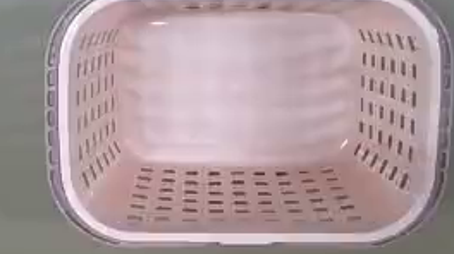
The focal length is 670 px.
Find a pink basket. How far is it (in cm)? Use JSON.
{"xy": [236, 114], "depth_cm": 66.7}
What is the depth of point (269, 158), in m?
0.671
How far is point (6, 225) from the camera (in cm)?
69.1
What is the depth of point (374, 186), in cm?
57.3
